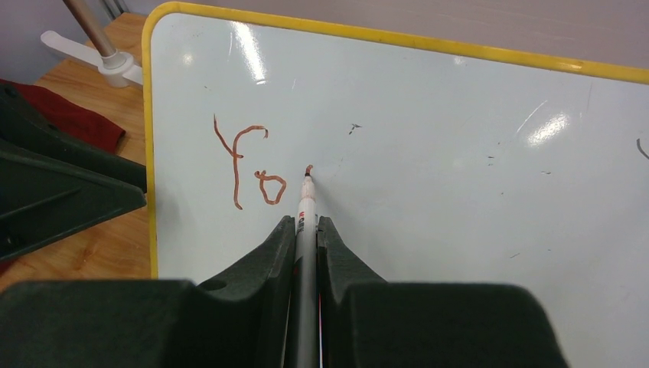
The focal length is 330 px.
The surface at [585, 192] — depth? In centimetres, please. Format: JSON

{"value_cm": 16.3}

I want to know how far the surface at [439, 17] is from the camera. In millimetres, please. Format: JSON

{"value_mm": 435}

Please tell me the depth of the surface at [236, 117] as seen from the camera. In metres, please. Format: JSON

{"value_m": 0.197}

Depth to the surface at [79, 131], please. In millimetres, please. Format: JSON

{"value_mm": 471}

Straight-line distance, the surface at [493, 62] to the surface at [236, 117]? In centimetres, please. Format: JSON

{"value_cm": 14.0}

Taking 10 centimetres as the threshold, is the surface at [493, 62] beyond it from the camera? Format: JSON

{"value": true}

